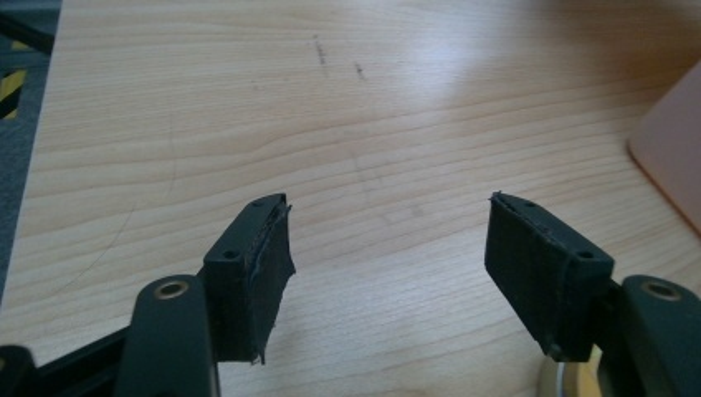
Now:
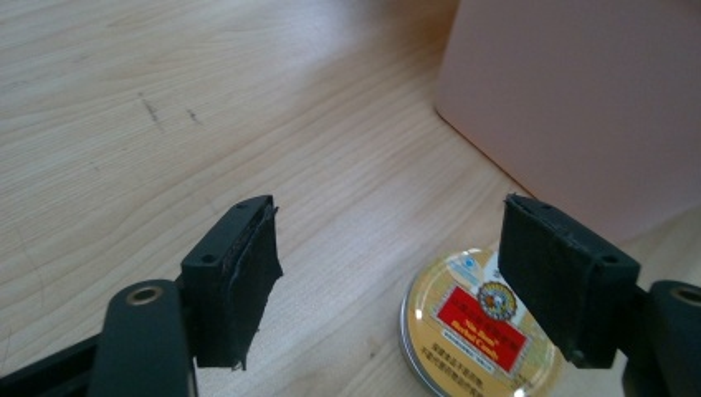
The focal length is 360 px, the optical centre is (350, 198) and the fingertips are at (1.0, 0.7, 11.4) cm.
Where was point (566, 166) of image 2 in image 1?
out of view
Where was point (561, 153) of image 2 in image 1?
out of view
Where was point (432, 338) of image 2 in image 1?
out of view
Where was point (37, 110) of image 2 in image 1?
[222, 22]
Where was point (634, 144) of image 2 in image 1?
out of view
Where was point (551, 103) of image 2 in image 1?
out of view
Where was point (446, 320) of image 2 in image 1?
out of view
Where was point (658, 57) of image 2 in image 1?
out of view
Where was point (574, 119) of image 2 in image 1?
out of view
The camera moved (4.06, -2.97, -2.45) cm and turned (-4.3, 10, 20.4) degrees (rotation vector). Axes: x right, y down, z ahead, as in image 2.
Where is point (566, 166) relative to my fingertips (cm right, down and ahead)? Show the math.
Same point in image 1: out of view, so can't triangulate
Depth by eye ~ 18.9 cm
Right of the camera = (x - centre x) * depth / focal length = (566 - 350) * 18.9 / 360 = 11.3 cm
Down from the camera = (y - centre y) * depth / focal length = (166 - 198) * 18.9 / 360 = -1.7 cm
From the fingertips = (right, down, depth) - fingertips = (11.3, -1.7, 18.9) - (1.0, 0.7, 11.4) = (10.3, -2.4, 7.5) cm
Between the fingers? no
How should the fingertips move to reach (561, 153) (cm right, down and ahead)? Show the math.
Same point in image 1: out of view, so can't triangulate
Depth by eye ~ 18.8 cm
Right of the camera = (x - centre x) * depth / focal length = (561 - 350) * 18.8 / 360 = 11.0 cm
Down from the camera = (y - centre y) * depth / focal length = (153 - 198) * 18.8 / 360 = -2.4 cm
From the fingertips = (right, down, depth) - fingertips = (11.0, -2.4, 18.8) - (1.0, 0.7, 11.4) = (10.0, -3.1, 7.4) cm
Between the fingers? no
